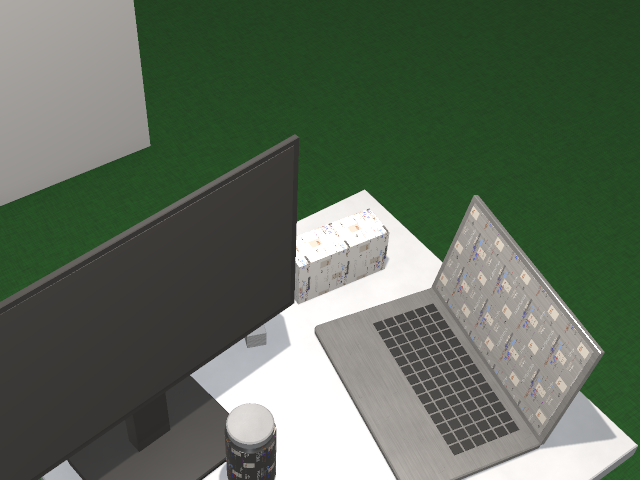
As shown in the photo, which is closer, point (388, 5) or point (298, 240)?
point (298, 240)

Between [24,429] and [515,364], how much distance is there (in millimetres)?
708

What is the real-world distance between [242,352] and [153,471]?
0.247 meters

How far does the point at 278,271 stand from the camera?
1.336 meters

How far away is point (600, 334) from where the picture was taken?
2521mm

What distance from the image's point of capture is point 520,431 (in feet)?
4.621

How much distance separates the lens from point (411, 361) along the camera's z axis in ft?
4.884

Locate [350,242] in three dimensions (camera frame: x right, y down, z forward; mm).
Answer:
(50, 4, 1552)

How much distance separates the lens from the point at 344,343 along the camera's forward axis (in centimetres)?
150.9

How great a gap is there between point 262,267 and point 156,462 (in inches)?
12.65

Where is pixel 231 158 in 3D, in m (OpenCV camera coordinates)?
(-0.273, -0.252, 2.950)

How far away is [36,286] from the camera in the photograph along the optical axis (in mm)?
1004

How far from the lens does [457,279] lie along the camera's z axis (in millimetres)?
1532

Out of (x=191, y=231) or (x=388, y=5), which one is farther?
(x=388, y=5)

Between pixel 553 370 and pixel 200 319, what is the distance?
50.4cm

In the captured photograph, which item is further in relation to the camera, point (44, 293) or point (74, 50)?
point (74, 50)

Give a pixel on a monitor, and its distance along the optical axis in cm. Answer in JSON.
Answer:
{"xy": [147, 332], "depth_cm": 119.2}

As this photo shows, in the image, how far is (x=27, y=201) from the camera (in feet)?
9.134

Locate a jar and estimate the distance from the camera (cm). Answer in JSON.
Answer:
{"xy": [250, 443], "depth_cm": 124.1}
